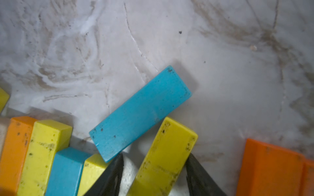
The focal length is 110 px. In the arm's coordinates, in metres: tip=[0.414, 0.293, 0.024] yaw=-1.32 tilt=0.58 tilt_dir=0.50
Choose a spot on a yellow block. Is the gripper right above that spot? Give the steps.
Yellow block: at (166, 153)
Where the gripper would land: (155, 159)
Offset right in the image ≈ 0.010 m
Offset up in the image ≈ 0.010 m
Image right, in the arm's axes = (cos(yaw), sin(yaw)) = (cos(-1.32), sin(-1.32)) = (0.248, -0.969)
Image up, in the arm's axes = (-sin(yaw), cos(yaw)) = (0.969, 0.248)
Move = offset right * image right + offset up * image up = 0.010 * (0.248, -0.969) + 0.010 * (0.969, 0.248) = (0.012, -0.007) m
New position = tip + move = (0.414, 0.293) + (0.012, -0.007) = (0.426, 0.286) m
Length of the move = sqrt(0.012^2 + (-0.007)^2) = 0.014 m
Lined up (within 0.02 m)? 0.014 < 0.02, so yes
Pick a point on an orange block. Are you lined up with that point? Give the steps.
Orange block: at (275, 169)
Where the gripper would land: (155, 159)
Offset right in the image ≈ 0.085 m
Offset up in the image ≈ 0.002 m
Image right, in the arm's axes = (cos(yaw), sin(yaw)) = (cos(-1.32), sin(-1.32)) = (0.248, -0.969)
Image up, in the arm's axes = (-sin(yaw), cos(yaw)) = (0.969, 0.248)
Move = offset right * image right + offset up * image up = 0.085 * (0.248, -0.969) + 0.002 * (0.969, 0.248) = (0.023, -0.082) m
New position = tip + move = (0.414, 0.293) + (0.023, -0.082) = (0.437, 0.211) m
Length of the move = sqrt(0.023^2 + (-0.082)^2) = 0.085 m
Lined up (within 0.02 m)? 0.085 >= 0.02, so no
